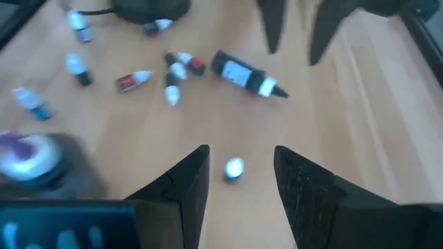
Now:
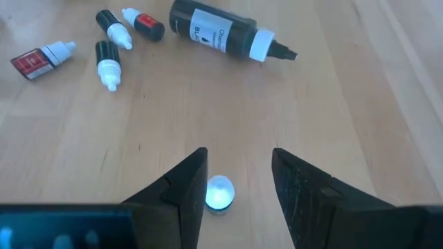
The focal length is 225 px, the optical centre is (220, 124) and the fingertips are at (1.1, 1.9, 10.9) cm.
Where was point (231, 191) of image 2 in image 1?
[242, 166]
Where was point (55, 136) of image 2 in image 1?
[138, 130]
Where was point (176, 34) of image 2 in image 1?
[214, 73]
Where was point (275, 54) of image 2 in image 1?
[275, 93]
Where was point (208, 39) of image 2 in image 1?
[234, 79]
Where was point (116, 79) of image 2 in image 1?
[177, 99]
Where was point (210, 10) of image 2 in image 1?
[238, 62]
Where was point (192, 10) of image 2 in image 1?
[226, 59]
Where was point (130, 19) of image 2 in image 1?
[185, 59]
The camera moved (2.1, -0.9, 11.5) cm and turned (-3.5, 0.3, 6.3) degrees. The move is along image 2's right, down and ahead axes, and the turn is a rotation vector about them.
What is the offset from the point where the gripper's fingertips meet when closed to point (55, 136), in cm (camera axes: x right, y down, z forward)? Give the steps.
Match in image 1: (138, 130)
Lens distortion: small
With the camera's turn undone = (138, 130) rotated by (3.5, -0.3, -6.3) degrees = (137, 125)
Shift in x = 137 - 55 = 82 px
Pixels from centre = 137 - 220 = -83 px
Depth = (focal length * move right - pixels from centre * move ahead) / shift = (225 * 2.1 - (-83) * 11.5) / 82 = (472.5 - (-954.5)) / 82 = 1427 / 82 = 17.4 cm
Right of the camera = (x - centre x) * depth / focal length = (55 - 220) * 17.4 / 225 = -12.8 cm
Down from the camera = (y - centre y) * depth / focal length = (136 - 124) * 17.4 / 225 = 0.9 cm
From the fingertips = (right, down, depth) - fingertips = (-12.8, 0.9, 17.4) - (1.1, 1.9, 10.9) = (-13.9, -1.0, 6.5) cm
If I closed now, would that point be between the fingertips? no
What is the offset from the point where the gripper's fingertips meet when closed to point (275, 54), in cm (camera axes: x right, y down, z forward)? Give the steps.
Match in image 1: (275, 93)
Lens distortion: small
With the camera's turn undone = (275, 93) rotated by (3.5, -0.3, -6.3) degrees = (270, 73)
Shift in y = 73 - 54 = 19 px
Pixels from centre = 73 - 124 = -51 px
Depth = (focal length * move down - pixels from centre * move ahead) / shift = (225 * (-0.9) - (-51) * 11.5) / 19 = (-202.5 - (-586.5)) / 19 = 384 / 19 = 20.2 cm
Right of the camera = (x - centre x) * depth / focal length = (275 - 220) * 20.2 / 225 = 4.9 cm
Down from the camera = (y - centre y) * depth / focal length = (54 - 124) * 20.2 / 225 = -6.3 cm
From the fingertips = (right, down, depth) - fingertips = (4.9, -6.3, 20.2) - (1.1, 1.9, 10.9) = (3.8, -8.2, 9.3) cm
If I closed now, would that point be between the fingertips? no
